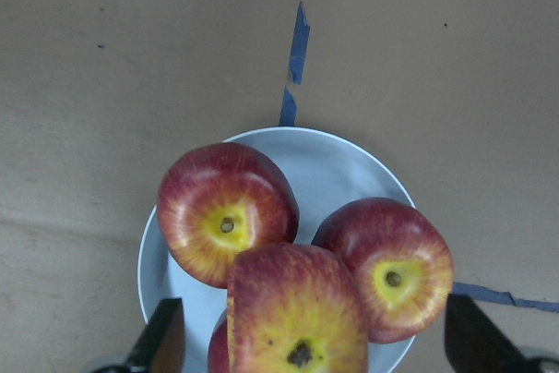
how far from the plate at 328,170 are the gripper tips right now
Roughly is fine.
=> 13 centimeters
